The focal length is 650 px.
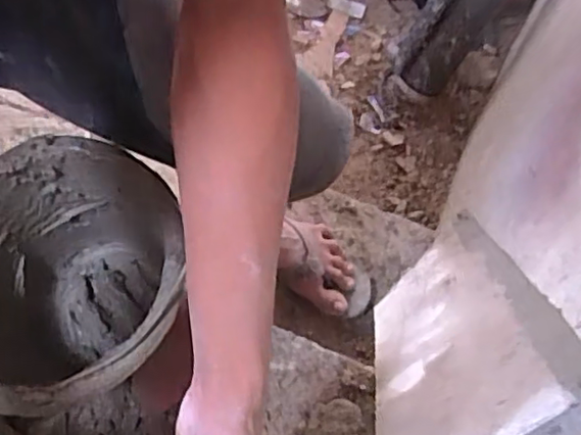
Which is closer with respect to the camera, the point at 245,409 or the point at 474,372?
the point at 245,409

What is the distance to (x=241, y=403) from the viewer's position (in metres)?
0.410

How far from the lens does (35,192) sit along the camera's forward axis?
2.080 ft

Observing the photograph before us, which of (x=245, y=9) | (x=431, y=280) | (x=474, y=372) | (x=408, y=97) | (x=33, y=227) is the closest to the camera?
(x=245, y=9)

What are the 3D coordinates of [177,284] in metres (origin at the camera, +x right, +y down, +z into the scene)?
(-0.095, 0.056, 0.530)

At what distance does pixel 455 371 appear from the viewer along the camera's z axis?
1.948 feet

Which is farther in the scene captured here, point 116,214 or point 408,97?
point 408,97

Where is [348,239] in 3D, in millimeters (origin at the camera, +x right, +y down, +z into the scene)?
(89, 35, 1042)

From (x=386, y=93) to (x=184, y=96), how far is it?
1.134 m

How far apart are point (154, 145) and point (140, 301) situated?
21.6cm

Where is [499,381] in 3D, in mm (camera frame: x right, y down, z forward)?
(161, 128, 525)

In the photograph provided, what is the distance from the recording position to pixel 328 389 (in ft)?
2.292

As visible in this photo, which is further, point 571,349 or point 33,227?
point 33,227

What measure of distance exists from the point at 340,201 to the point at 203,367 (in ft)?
2.190

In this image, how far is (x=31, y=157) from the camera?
23.52 inches

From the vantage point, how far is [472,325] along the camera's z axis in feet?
2.188

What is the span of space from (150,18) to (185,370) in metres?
0.370

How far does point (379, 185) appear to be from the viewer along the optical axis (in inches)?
56.15

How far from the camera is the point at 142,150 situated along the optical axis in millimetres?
566

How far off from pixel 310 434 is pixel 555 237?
31.1 centimetres

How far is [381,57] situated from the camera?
1.543m

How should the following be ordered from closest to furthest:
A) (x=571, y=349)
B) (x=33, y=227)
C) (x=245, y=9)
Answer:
(x=245, y=9)
(x=571, y=349)
(x=33, y=227)

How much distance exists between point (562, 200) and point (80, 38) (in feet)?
1.636
